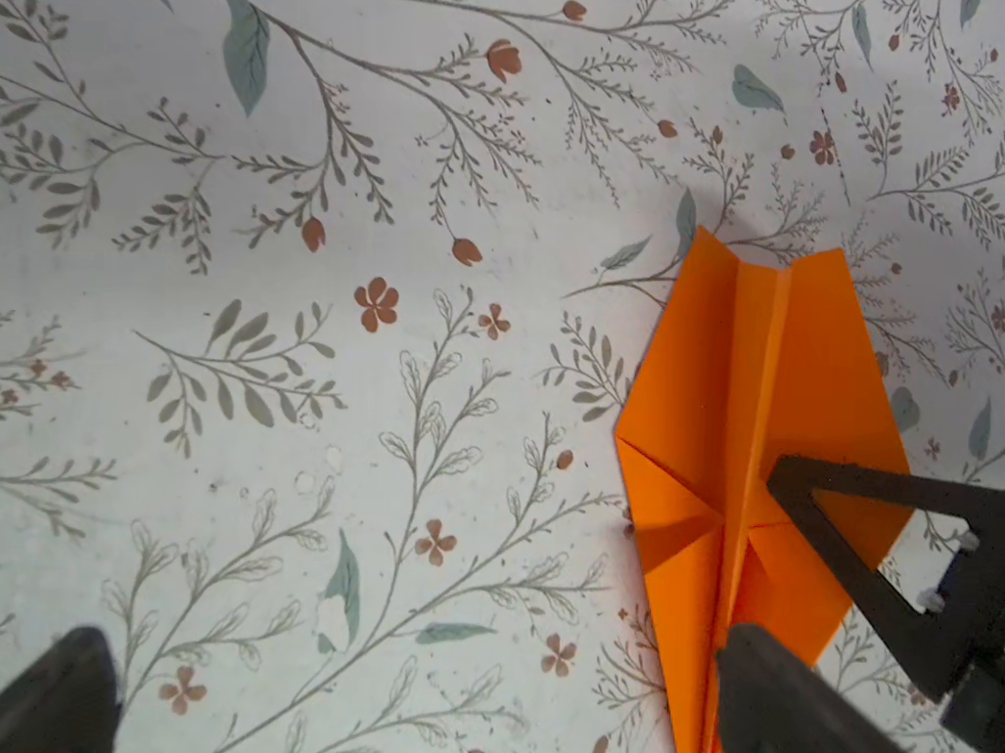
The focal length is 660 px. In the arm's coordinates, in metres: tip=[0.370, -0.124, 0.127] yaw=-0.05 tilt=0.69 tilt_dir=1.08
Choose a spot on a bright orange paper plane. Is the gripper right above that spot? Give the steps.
Bright orange paper plane: pixel (739, 440)
Spot straight below the gripper: (287, 517)
Offset right in the picture ≈ 0.170 m
Offset up in the picture ≈ 0.018 m
Picture right, in the arm's axes = (cos(yaw), sin(yaw)) = (cos(-0.05), sin(-0.05)) = (0.999, -0.050)
Picture up, in the arm's axes = (-sin(yaw), cos(yaw)) = (0.050, 0.999)
Move = offset right × picture right + offset up × picture up = 0.170 × (0.999, -0.050) + 0.018 × (0.050, 0.999) = (0.171, 0.009) m
Target = tip + move = (0.370, -0.124) + (0.171, 0.009) = (0.541, -0.115) m
Length of the move = √(0.171² + 0.009²) = 0.171 m
Lined up (within 0.02 m)? 0.171 ≥ 0.02, so no
